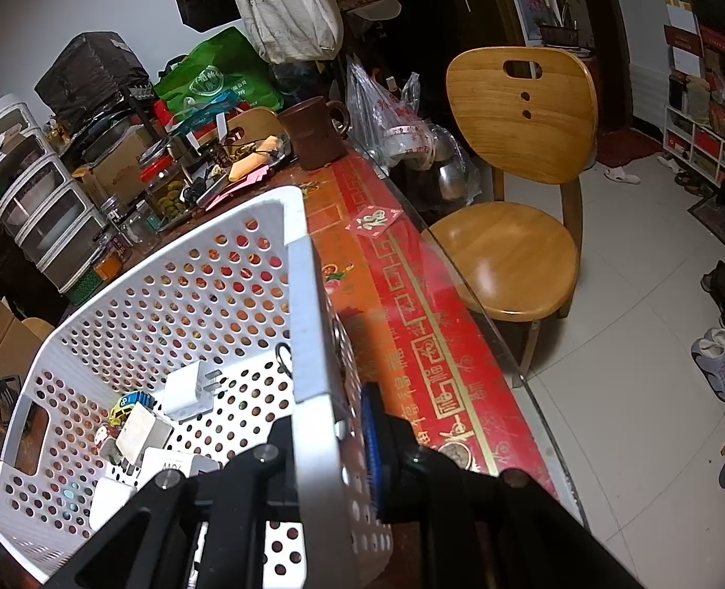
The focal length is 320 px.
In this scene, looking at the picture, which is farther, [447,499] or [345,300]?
[345,300]

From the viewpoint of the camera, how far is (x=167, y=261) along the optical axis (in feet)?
0.63

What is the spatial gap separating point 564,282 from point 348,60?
0.84 m

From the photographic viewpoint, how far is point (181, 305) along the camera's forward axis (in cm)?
21.3

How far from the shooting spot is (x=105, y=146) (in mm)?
821

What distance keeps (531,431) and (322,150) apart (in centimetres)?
56.5

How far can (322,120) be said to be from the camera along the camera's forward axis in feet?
1.78

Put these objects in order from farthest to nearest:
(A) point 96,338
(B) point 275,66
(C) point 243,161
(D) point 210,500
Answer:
(B) point 275,66 > (C) point 243,161 > (A) point 96,338 > (D) point 210,500

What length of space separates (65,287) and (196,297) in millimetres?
828

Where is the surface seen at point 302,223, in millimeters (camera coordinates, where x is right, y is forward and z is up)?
(-27, 139, 32)

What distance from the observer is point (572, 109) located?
0.53 m

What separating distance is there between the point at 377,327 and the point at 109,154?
4.139 feet

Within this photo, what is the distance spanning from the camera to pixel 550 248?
0.71 meters

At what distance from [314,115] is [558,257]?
641 millimetres

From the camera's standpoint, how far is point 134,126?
0.85 meters

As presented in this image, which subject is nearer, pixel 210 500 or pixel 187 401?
pixel 210 500

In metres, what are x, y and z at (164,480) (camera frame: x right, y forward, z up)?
(-0.049, 0.060, -0.047)

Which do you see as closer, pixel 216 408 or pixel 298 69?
pixel 216 408

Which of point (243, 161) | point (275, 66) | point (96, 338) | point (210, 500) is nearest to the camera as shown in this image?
point (210, 500)

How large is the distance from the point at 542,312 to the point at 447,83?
2.331 ft

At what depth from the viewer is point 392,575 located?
12.6 cm

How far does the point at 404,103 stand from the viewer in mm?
805

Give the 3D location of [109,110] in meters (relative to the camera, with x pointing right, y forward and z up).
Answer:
(-0.935, 0.771, 0.721)
